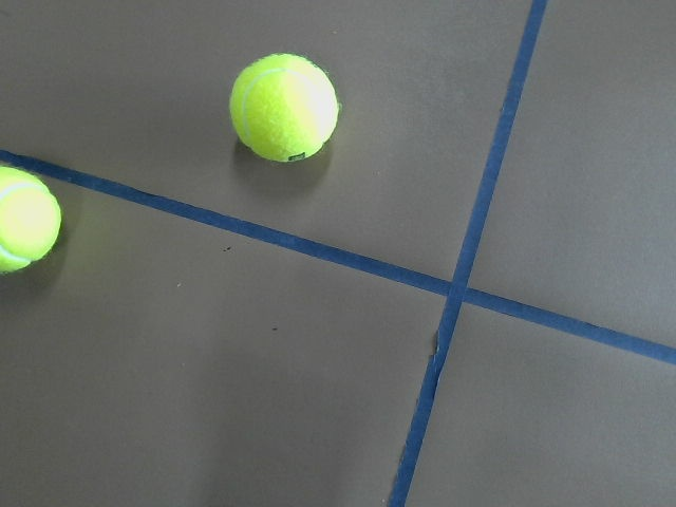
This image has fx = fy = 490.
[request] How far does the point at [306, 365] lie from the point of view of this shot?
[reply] 326 millimetres
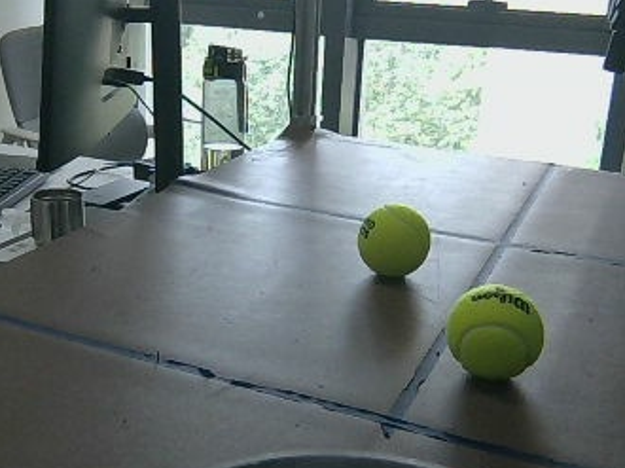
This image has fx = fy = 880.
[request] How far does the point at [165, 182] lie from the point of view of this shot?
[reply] 1249 millimetres
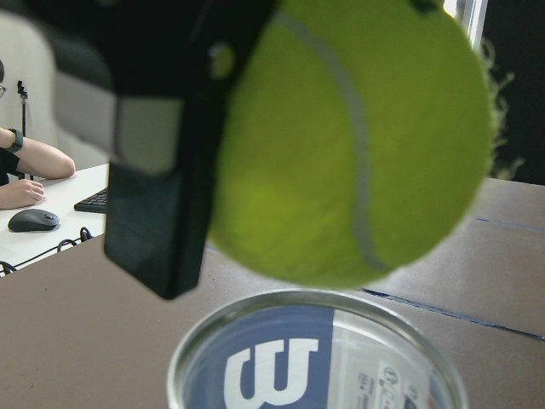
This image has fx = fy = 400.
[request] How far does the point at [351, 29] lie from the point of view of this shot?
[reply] 97 millimetres
